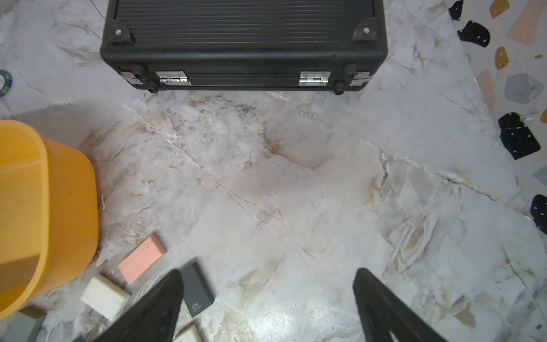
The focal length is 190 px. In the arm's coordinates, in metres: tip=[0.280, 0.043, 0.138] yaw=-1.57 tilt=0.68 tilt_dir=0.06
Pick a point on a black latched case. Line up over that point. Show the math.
Black latched case: pixel (175, 44)
Going straight down, the gripper lands at: (275, 243)
Gap right in the image ≈ -0.099 m
Gap up in the image ≈ 0.184 m
Image right, in the arm's axes = (cos(yaw), sin(yaw)) = (cos(-1.57), sin(-1.57)) = (0.001, -1.000)
Image up, in the arm's axes = (-sin(yaw), cos(yaw)) = (1.000, 0.001)
Move = gap right · image right + gap up · image up = -0.099 · (0.001, -1.000) + 0.184 · (1.000, 0.001) = (0.184, 0.099) m
Target = tip + move = (0.280, 0.043) + (0.184, 0.099) = (0.464, 0.142) m
Length of the move = √(0.184² + 0.099²) = 0.209 m
Lined up before moving (within 0.02 m)? 0.209 ≥ 0.02, so no
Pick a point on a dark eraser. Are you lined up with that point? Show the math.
Dark eraser: pixel (198, 298)
Going straight down, the gripper lands at: (275, 243)
Gap right in the image ≈ -0.080 m
Gap up in the image ≈ -0.051 m
Image right, in the arm's axes = (cos(yaw), sin(yaw)) = (cos(-1.57), sin(-1.57)) = (0.001, -1.000)
Image up, in the arm's axes = (-sin(yaw), cos(yaw)) = (1.000, 0.001)
Move = gap right · image right + gap up · image up = -0.080 · (0.001, -1.000) + (-0.051) · (1.000, 0.001) = (-0.051, 0.080) m
Target = tip + move = (0.280, 0.043) + (-0.051, 0.080) = (0.229, 0.123) m
Length of the move = √((-0.051)² + 0.080²) = 0.095 m
Lined up (within 0.02 m)? 0.095 ≥ 0.02, so no
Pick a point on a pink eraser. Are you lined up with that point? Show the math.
Pink eraser: pixel (149, 252)
Going straight down, the gripper lands at: (275, 243)
Gap right in the image ≈ -0.139 m
Gap up in the image ≈ -0.009 m
Image right, in the arm's axes = (cos(yaw), sin(yaw)) = (cos(-1.57), sin(-1.57)) = (0.001, -1.000)
Image up, in the arm's axes = (-sin(yaw), cos(yaw)) = (1.000, 0.001)
Move = gap right · image right + gap up · image up = -0.139 · (0.001, -1.000) + (-0.009) · (1.000, 0.001) = (-0.009, 0.139) m
Target = tip + move = (0.280, 0.043) + (-0.009, 0.139) = (0.271, 0.182) m
Length of the move = √((-0.009)² + 0.139²) = 0.139 m
Lined up (within 0.02 m)? 0.139 ≥ 0.02, so no
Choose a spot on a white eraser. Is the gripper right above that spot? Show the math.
White eraser: pixel (103, 296)
Going straight down, the gripper lands at: (275, 243)
Gap right in the image ≈ -0.183 m
Gap up in the image ≈ -0.051 m
Image right, in the arm's axes = (cos(yaw), sin(yaw)) = (cos(-1.57), sin(-1.57)) = (0.001, -1.000)
Image up, in the arm's axes = (-sin(yaw), cos(yaw)) = (1.000, 0.001)
Move = gap right · image right + gap up · image up = -0.183 · (0.001, -1.000) + (-0.051) · (1.000, 0.001) = (-0.051, 0.183) m
Target = tip + move = (0.280, 0.043) + (-0.051, 0.183) = (0.229, 0.226) m
Length of the move = √((-0.051)² + 0.183²) = 0.190 m
Lined up (within 0.02 m)? 0.190 ≥ 0.02, so no
